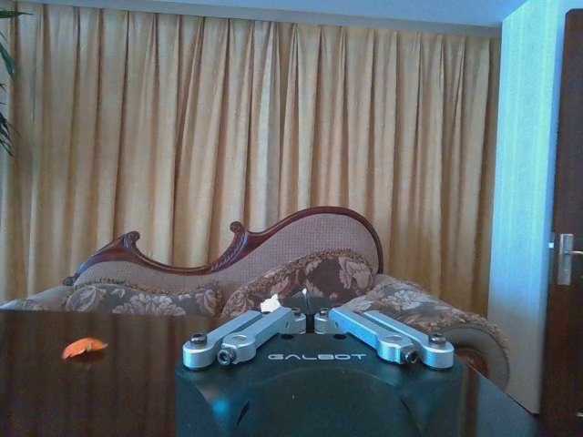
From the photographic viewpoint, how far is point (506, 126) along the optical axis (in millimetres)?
2047

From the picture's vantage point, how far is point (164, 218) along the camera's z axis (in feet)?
7.907

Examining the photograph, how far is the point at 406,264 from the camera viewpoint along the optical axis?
2.564m

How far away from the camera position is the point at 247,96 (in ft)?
7.994

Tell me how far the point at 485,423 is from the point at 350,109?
235.1 cm

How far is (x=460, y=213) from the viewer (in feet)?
8.466

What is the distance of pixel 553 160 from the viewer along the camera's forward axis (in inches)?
66.24

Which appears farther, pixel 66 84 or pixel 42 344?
pixel 66 84

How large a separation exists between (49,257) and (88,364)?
2.293 meters

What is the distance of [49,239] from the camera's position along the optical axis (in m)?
2.387

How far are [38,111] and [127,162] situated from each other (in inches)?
26.21

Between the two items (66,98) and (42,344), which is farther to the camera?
(66,98)

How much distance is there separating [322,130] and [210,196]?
2.964ft

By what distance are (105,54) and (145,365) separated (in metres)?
2.503

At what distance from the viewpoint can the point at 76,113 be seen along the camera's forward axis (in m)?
2.376

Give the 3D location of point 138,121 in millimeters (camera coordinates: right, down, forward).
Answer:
(-1011, -677, 2418)

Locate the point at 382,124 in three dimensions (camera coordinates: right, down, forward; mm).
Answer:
(668, -683, 2514)

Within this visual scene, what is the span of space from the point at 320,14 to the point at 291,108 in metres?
0.632

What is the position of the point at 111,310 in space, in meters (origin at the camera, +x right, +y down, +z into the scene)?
(-0.793, 0.407, 1.599)

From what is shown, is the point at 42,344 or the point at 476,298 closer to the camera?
the point at 42,344

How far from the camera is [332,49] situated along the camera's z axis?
2499mm
